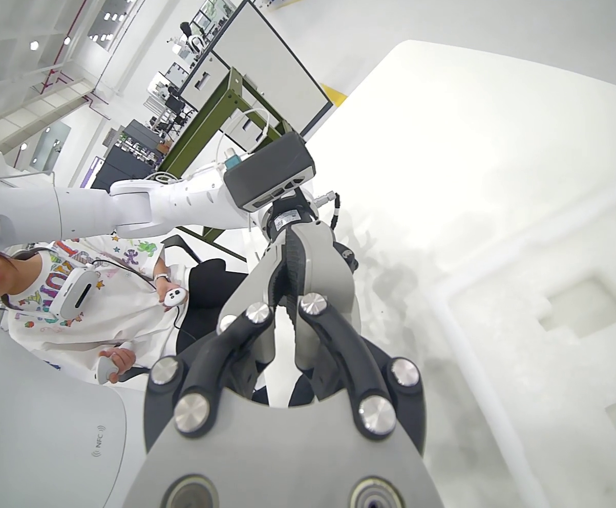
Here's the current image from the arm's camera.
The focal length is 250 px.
how far between pixel <40, 432> and pixel <99, 64>
[A] 658.3 cm [B] 1339.9 cm [C] 939.2 cm
Answer:
[A]
Let me check the distance from pixel <283, 277> to pixel <454, 221>.
[A] 59.9 cm [B] 5.7 cm [C] 12.5 cm [D] 27.4 cm
Answer:
[D]
Which sits further from the lens, pixel <57, 359> or pixel <40, 432>?
[A] pixel <40, 432> [B] pixel <57, 359>
Answer:
[B]
Of the two, pixel <272, 10> and pixel <454, 221>, which is closest to the camera?
[A] pixel <454, 221> [B] pixel <272, 10>
Answer:
[A]
What is the depth value of pixel <78, 398>?
[A] 57.6 cm [B] 31.6 cm [C] 17.3 cm
Answer:
[B]
